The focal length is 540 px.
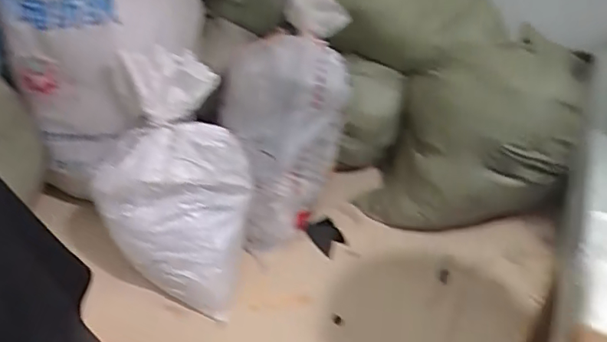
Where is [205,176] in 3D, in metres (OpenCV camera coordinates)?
(-0.225, 0.013, 1.243)

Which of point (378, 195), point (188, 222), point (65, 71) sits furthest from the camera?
point (378, 195)

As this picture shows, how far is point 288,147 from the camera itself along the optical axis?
1.360m

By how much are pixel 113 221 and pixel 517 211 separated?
3.351ft

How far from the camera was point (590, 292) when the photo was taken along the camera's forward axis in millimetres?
426

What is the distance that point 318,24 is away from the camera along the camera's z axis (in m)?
1.490

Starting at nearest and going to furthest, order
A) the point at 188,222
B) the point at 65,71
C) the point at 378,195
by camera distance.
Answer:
the point at 188,222
the point at 65,71
the point at 378,195

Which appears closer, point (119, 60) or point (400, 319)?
point (119, 60)

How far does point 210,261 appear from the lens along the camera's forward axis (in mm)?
1271

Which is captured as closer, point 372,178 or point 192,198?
point 192,198

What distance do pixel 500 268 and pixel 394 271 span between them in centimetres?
26.9

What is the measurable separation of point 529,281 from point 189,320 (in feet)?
2.777

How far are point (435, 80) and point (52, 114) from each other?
3.376 ft

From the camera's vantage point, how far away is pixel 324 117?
134.8 centimetres

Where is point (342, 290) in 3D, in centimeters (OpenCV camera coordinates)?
(10.7, 33.0, 149.3)

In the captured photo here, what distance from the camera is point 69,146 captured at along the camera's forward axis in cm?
143.3

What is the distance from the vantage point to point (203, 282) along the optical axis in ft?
4.168

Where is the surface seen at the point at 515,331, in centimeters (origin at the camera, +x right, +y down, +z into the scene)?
(52.2, 39.6, 132.9)

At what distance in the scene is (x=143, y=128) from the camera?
128.0cm

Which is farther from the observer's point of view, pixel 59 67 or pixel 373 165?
pixel 373 165

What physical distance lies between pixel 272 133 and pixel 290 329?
1.590 feet

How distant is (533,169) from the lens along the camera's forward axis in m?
1.324

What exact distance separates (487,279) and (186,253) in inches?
29.91
